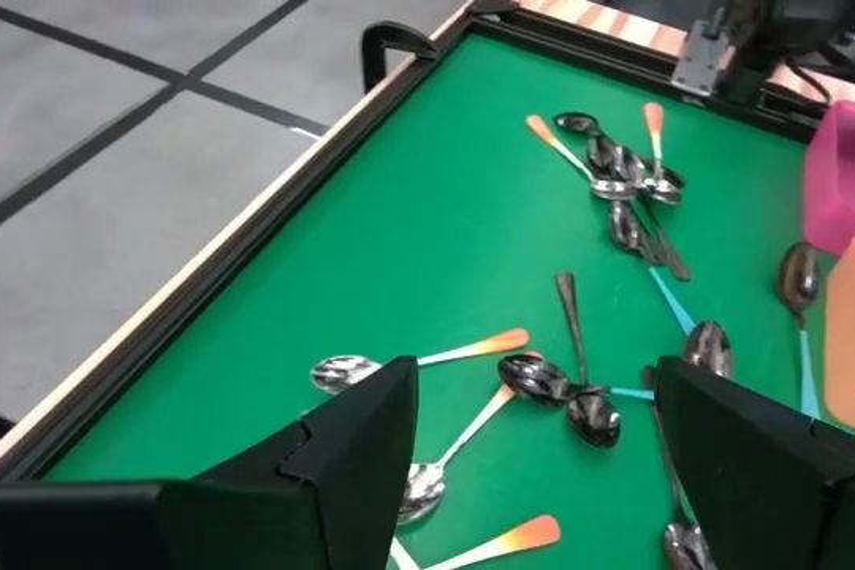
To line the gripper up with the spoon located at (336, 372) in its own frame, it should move 0.123 metres to the left and 0.127 metres down.
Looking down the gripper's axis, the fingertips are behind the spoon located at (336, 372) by 0.230 metres.
